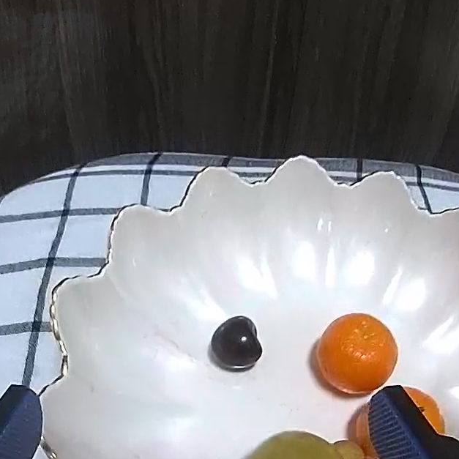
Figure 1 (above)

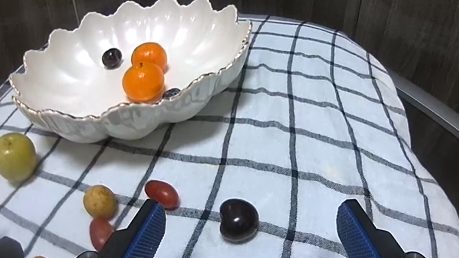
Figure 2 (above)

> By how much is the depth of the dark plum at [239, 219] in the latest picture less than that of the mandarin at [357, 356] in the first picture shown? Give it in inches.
2.1 in.
